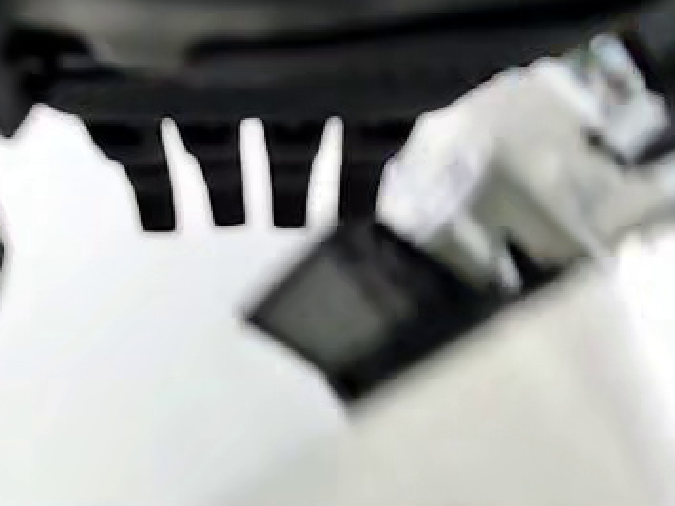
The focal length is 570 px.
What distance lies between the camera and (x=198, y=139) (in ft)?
0.353

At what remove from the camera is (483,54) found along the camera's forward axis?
6.3 centimetres

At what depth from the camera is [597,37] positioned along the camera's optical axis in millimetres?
63

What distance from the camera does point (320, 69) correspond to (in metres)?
0.063

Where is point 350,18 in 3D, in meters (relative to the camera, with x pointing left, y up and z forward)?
(-0.001, 0.023, 0.057)

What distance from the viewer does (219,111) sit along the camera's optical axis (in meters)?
0.075

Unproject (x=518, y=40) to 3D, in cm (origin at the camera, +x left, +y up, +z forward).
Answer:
(-1.9, 2.2, 6.2)

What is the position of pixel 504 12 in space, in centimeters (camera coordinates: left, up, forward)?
(-1.6, 2.4, 5.8)

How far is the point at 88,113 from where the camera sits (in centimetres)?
7.2

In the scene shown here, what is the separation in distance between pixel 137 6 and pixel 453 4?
0.030 meters

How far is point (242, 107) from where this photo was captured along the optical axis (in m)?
0.073

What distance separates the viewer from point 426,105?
7.4cm

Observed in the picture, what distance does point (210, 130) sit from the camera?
0.102 metres
